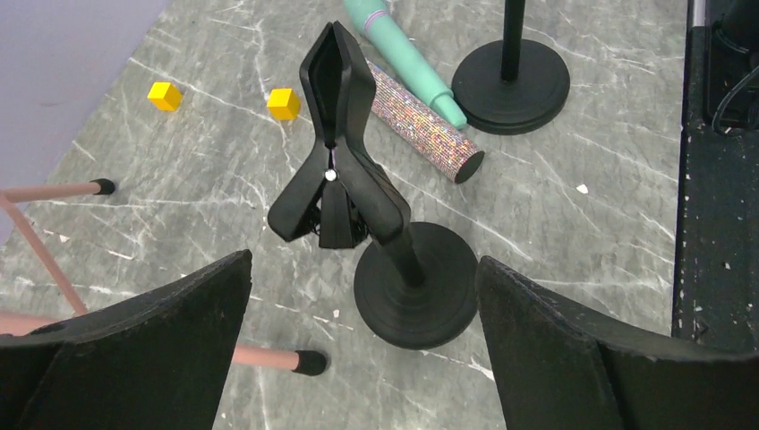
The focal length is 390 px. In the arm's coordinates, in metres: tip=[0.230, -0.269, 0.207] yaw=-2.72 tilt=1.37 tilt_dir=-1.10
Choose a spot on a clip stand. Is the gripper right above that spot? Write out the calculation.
Clip stand: at (336, 152)
Where the gripper would land: (425, 342)
Gap right in the image ≈ -0.001 m
Gap up in the image ≈ 0.029 m
Image right, in the arm's axes = (cos(yaw), sin(yaw)) = (cos(-2.72), sin(-2.72)) = (-0.912, -0.409)
Image up, in the arm's axes = (-sin(yaw), cos(yaw)) = (0.409, -0.912)
Move = gap right × image right + gap up × image up = -0.001 × (-0.912, -0.409) + 0.029 × (0.409, -0.912) = (0.013, -0.026) m
Goal = tip + move = (0.230, -0.269) + (0.013, -0.026) = (0.243, -0.295) m
Length of the move = √(0.013² + (-0.026)²) = 0.029 m
Lined up (within 0.02 m)? 0.029 ≥ 0.02, so no
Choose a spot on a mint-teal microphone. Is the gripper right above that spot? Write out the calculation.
Mint-teal microphone: at (398, 50)
Where the gripper would land: (425, 342)
Gap right in the image ≈ -0.010 m
Gap up in the image ≈ 0.295 m
Image right, in the arm's axes = (cos(yaw), sin(yaw)) = (cos(-2.72), sin(-2.72)) = (-0.912, -0.409)
Image up, in the arm's axes = (-sin(yaw), cos(yaw)) = (0.409, -0.912)
Move = gap right × image right + gap up × image up = -0.010 × (-0.912, -0.409) + 0.295 × (0.409, -0.912) = (0.130, -0.265) m
Goal = tip + move = (0.230, -0.269) + (0.130, -0.265) = (0.360, -0.534) m
Length of the move = √(0.130² + (-0.265)²) = 0.295 m
Lined up (within 0.02 m)? 0.295 ≥ 0.02, so no
